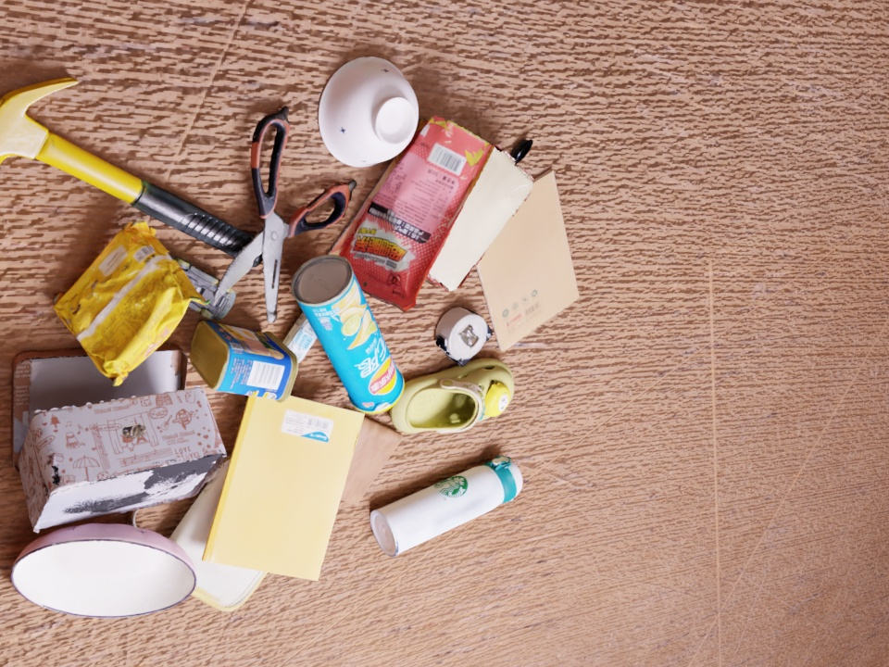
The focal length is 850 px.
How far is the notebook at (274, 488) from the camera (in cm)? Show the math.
Edges: (308, 400), (260, 571)
True size parallel to the image plane ≈ 20.5 cm
Size in pixels = sqrt((308 - 260)^2 + (571 - 400)^2) = 178 px
Depth = focal length * true size / size in pixels = 850 * 20.5 / 178 = 97.9 cm
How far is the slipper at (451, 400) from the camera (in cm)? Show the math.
Edges: (391, 419), (513, 381)
True size parallel to the image plane ≈ 16.8 cm
Size in pixels = sqrt((513 - 391)^2 + (419 - 381)^2) = 128 px
Depth = focal length * true size / size in pixels = 850 * 16.8 / 128 = 111.6 cm
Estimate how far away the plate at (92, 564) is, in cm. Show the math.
Edges: (11, 574), (195, 574)
True size parallel to the image plane ≈ 19.9 cm
Size in pixels = 195 - 11 = 184 px
Depth = focal length * true size / size in pixels = 850 * 19.9 / 184 = 91.9 cm
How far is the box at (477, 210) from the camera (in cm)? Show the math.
Edges: (530, 139), (446, 289)
True size parallel to the image plane ≈ 20.1 cm
Size in pixels = sqrt((530 - 446)^2 + (289 - 139)^2) = 172 px
Depth = focal length * true size / size in pixels = 850 * 20.1 / 172 = 99.3 cm
